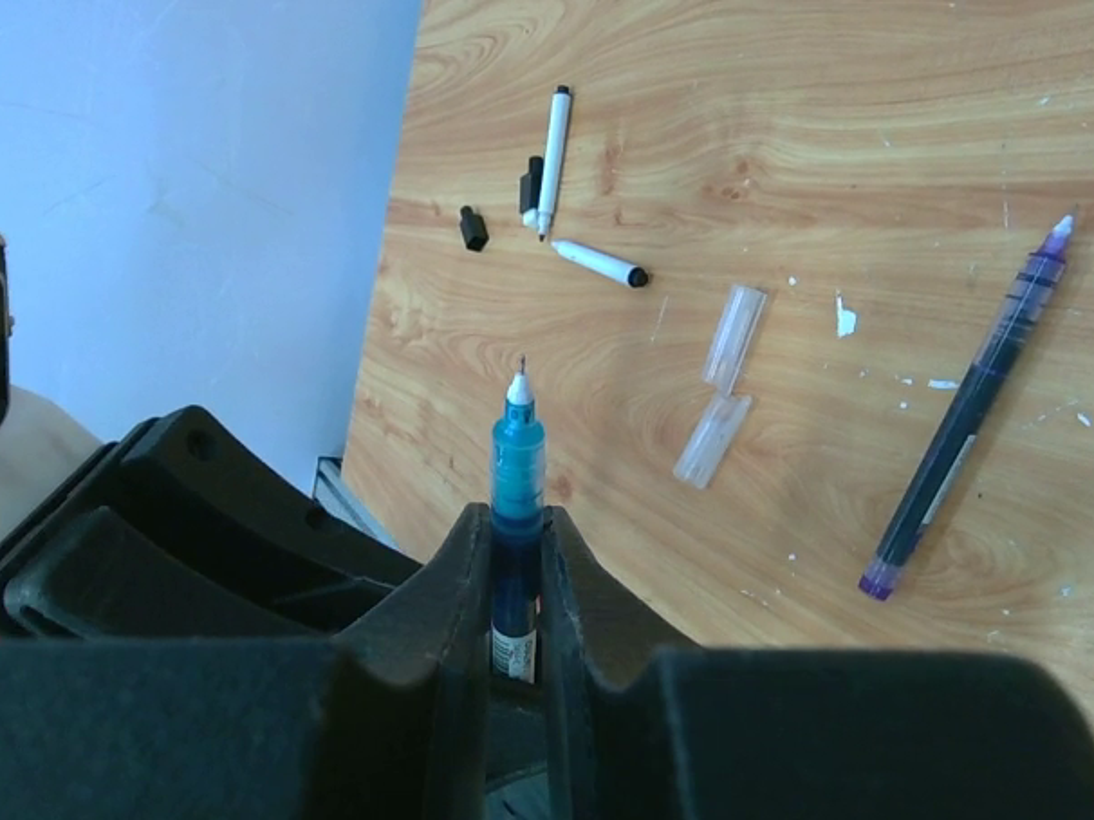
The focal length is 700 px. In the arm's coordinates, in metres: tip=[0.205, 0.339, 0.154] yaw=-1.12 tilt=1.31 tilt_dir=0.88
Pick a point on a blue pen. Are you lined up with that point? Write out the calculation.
Blue pen: pixel (519, 434)
Spot straight below the gripper: (878, 539)
Error right in the image: about 0.029 m, ignoring height (the point only appears left of the landing spot because of the viewpoint)
Error up in the image: about 0.012 m
Image right, in the arm's axes = (cos(yaw), sin(yaw)) = (cos(-1.12), sin(-1.12)) = (0.436, -0.900)
Image up, in the arm's axes = (-sin(yaw), cos(yaw)) = (0.900, 0.436)
Move = error right * image right + error up * image up = 0.029 * (0.436, -0.900) + 0.012 * (0.900, 0.436) = (0.023, -0.021) m
New position = tip + move = (0.205, 0.339) + (0.023, -0.021) = (0.228, 0.318) m
Length of the move = sqrt(0.023^2 + (-0.021)^2) = 0.031 m
Lined up (within 0.02 m)? 0.031 >= 0.02, so no
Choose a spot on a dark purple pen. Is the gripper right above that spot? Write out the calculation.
Dark purple pen: pixel (1040, 275)
Spot straight below the gripper: (878, 539)
Error right in the image: about 0.059 m
Error up in the image: about 0.068 m
Image right, in the arm's axes = (cos(yaw), sin(yaw)) = (cos(-1.12), sin(-1.12)) = (0.436, -0.900)
Image up, in the arm's axes = (-sin(yaw), cos(yaw)) = (0.900, 0.436)
Move = error right * image right + error up * image up = 0.059 * (0.436, -0.900) + 0.068 * (0.900, 0.436) = (0.087, -0.023) m
New position = tip + move = (0.205, 0.339) + (0.087, -0.023) = (0.292, 0.316) m
Length of the move = sqrt(0.087^2 + (-0.023)^2) = 0.090 m
Lined up (within 0.02 m)? 0.090 >= 0.02, so no
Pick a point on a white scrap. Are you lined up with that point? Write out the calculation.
White scrap: pixel (847, 320)
Spot straight below the gripper: (878, 539)
Error right in the image: about -0.002 m
Error up in the image: about 0.076 m
Image right, in the arm's axes = (cos(yaw), sin(yaw)) = (cos(-1.12), sin(-1.12)) = (0.436, -0.900)
Image up, in the arm's axes = (-sin(yaw), cos(yaw)) = (0.900, 0.436)
Move = error right * image right + error up * image up = -0.002 * (0.436, -0.900) + 0.076 * (0.900, 0.436) = (0.068, 0.035) m
New position = tip + move = (0.205, 0.339) + (0.068, 0.035) = (0.273, 0.374) m
Length of the move = sqrt(0.068^2 + 0.035^2) = 0.076 m
Lined up (within 0.02 m)? 0.076 >= 0.02, so no
